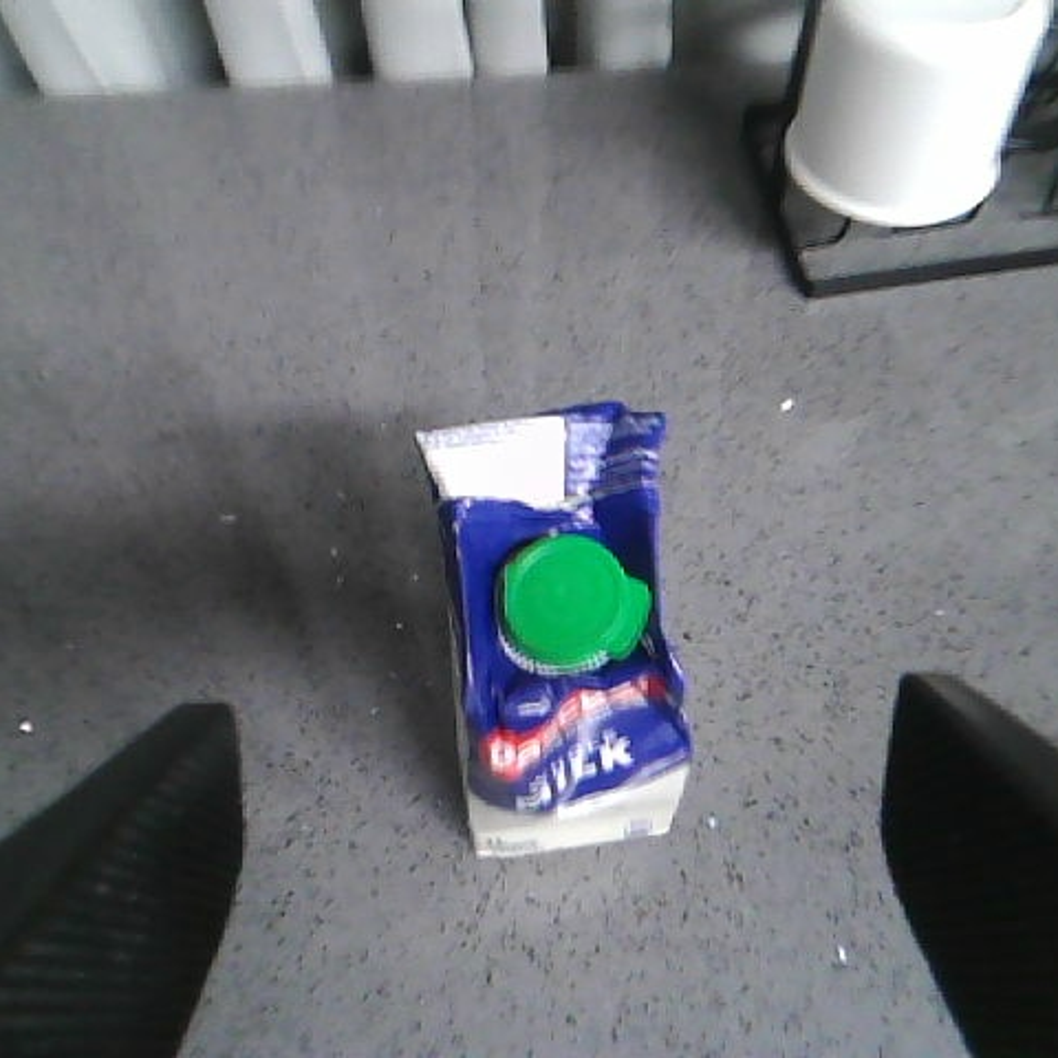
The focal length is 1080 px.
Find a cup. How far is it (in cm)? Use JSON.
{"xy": [915, 82], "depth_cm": 43.6}
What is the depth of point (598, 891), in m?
0.417
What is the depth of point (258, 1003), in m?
0.396
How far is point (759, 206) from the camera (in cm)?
59.9
